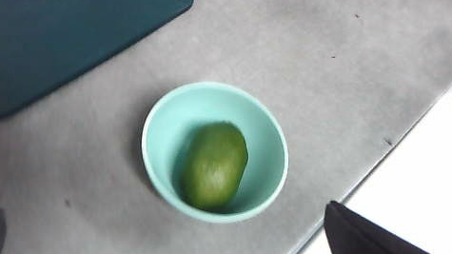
Find a bowl and give the pixel. If something is missing from the image, reply "not visible".
(166, 125)
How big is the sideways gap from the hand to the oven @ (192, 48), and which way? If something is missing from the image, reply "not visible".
not visible
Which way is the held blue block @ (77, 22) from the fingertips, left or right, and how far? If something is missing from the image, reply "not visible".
not visible
